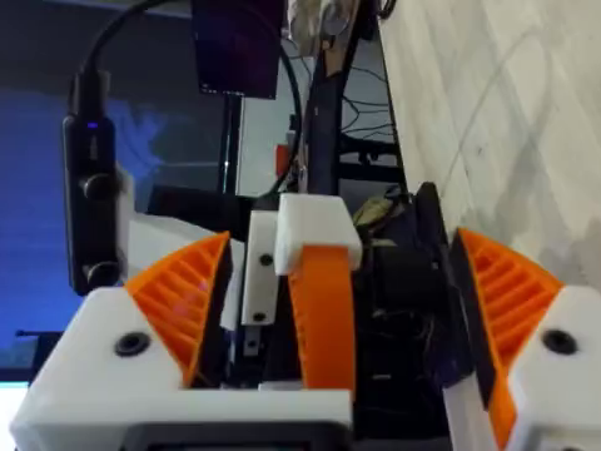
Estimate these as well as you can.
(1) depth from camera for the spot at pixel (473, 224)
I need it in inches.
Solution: 15.4 in.
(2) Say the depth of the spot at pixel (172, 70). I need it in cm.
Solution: 269.5 cm.
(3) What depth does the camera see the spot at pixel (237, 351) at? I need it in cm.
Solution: 30.7 cm.
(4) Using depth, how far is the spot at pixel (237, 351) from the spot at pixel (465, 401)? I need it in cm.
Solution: 21.5 cm.
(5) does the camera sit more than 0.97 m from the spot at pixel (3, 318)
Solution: Yes.
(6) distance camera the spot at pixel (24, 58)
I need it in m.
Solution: 2.500 m.
